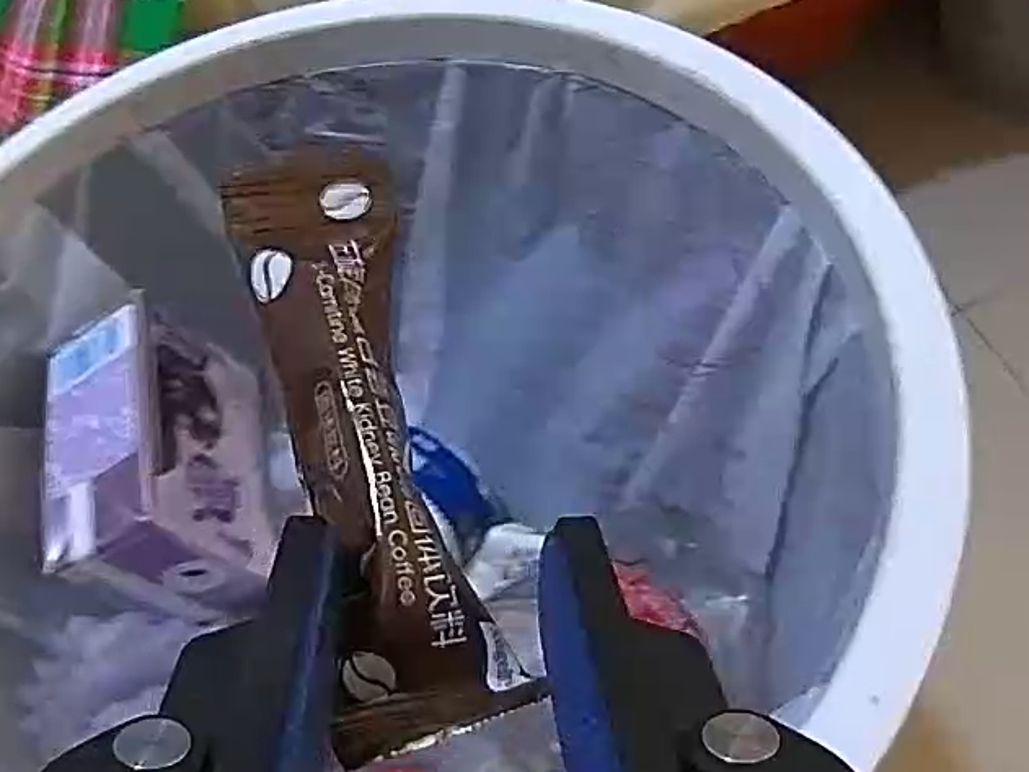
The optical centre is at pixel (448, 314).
- What are the coordinates, in millimeters, of the brown coffee sachet in a camera-centered frame with axes x forward, y right, z down?
= 143, -16, -12
